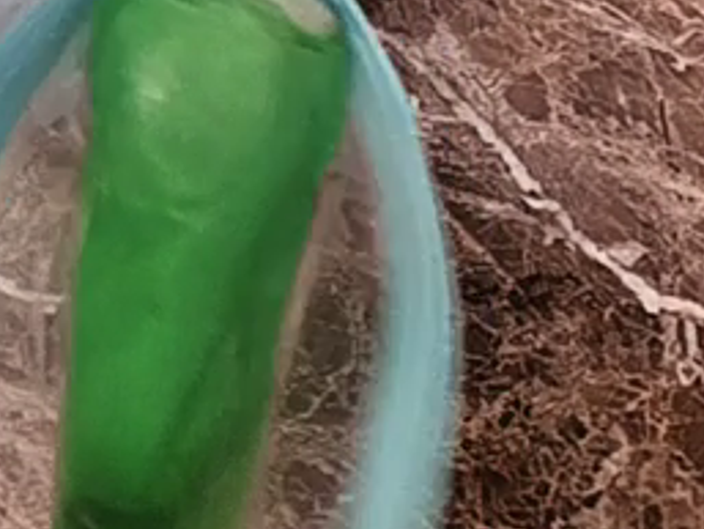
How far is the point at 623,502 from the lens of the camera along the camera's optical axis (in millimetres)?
274

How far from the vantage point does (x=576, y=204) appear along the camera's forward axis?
29.5cm

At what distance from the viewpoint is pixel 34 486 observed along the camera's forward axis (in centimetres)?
25.4

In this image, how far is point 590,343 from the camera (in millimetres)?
285

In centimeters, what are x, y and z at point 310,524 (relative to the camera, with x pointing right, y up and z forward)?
(-1.0, -7.4, 26.2)

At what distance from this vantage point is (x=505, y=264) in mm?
287

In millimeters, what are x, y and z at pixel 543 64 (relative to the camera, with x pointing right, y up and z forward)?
(65, 65, 306)

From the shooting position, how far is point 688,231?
298 mm

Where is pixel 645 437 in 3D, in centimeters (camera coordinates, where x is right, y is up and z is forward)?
(9.1, -5.4, 28.0)

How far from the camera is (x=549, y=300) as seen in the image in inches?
11.27

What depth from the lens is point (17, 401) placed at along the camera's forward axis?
0.852 feet

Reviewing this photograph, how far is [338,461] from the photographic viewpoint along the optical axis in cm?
26.7
